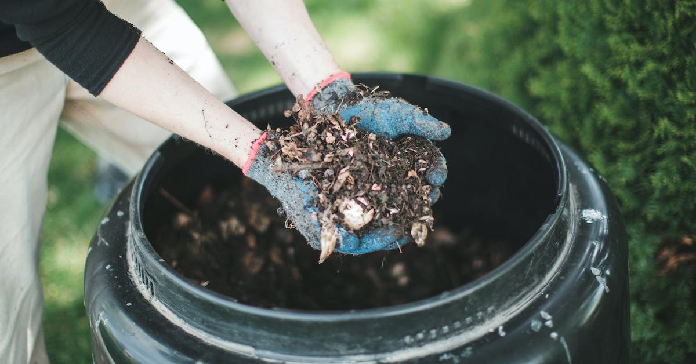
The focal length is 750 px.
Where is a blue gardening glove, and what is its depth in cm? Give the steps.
Location: (307, 212)
Edges: (246, 162), (391, 248)
Span in the image = √((391 − 246)² + (248 − 162)²) = 169 px
Real span ≈ 19.4 cm
Distance = focal length × real span / span in the image = 750 × 19.4 / 169 = 86.1 cm
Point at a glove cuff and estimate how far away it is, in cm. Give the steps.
Location: (325, 84)
Edges: (305, 99), (345, 72)
Span in the image = √((345 − 305)² + (99 − 72)²) = 48 px
Real span ≈ 6.3 cm
Distance = focal length × real span / span in the image = 750 × 6.3 / 48 = 98.4 cm
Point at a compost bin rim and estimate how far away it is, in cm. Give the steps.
Location: (383, 309)
Edges: (143, 257), (564, 188)
Span in the image = √((564 − 143)² + (257 − 188)²) = 427 px
Real span ≈ 43.8 cm
Distance = focal length × real span / span in the image = 750 × 43.8 / 427 = 76.9 cm
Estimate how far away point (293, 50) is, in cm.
97.4
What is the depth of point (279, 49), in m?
0.982
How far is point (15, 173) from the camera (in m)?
0.989
